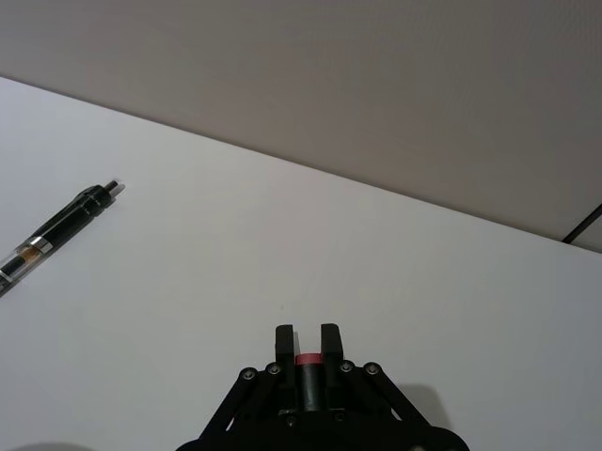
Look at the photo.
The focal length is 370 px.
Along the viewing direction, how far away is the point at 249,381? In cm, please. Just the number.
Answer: 13.4
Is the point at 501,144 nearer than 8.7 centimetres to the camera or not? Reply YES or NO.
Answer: NO
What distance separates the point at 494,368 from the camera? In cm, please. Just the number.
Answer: 20.5
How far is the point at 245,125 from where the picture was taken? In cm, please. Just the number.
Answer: 26.3
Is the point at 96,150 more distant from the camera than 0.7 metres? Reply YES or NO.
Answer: NO
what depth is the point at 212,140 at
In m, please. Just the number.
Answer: 0.279
